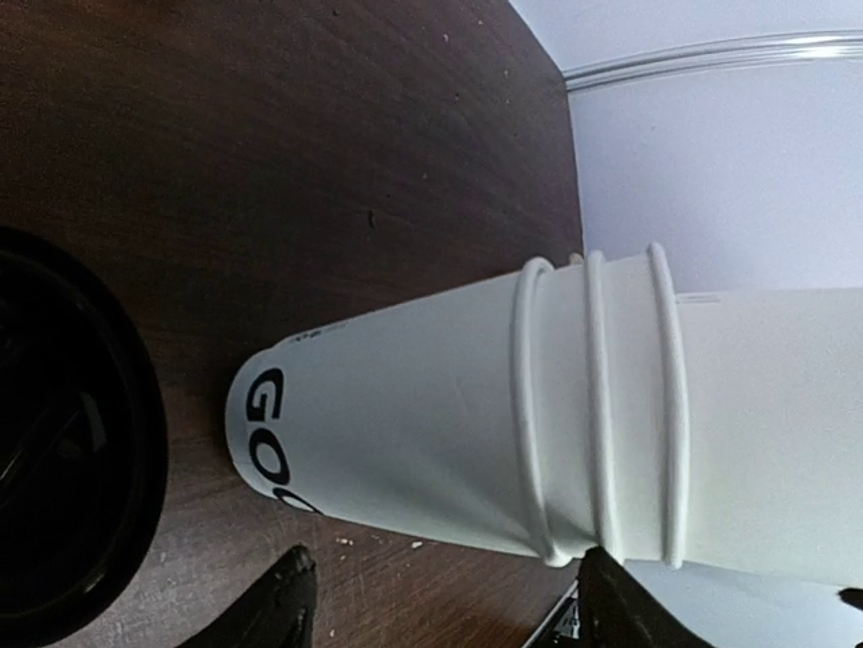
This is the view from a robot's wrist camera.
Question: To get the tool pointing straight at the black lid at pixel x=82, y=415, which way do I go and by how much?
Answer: 89 mm left and 34 mm up, roughly.

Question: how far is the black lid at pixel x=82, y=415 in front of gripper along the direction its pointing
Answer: Estimated 6 mm.

